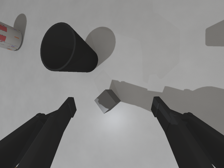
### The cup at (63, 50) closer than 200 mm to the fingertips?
yes

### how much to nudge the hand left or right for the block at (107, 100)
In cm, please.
left 1.1 cm

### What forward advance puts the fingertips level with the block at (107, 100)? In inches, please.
about 1.1 in

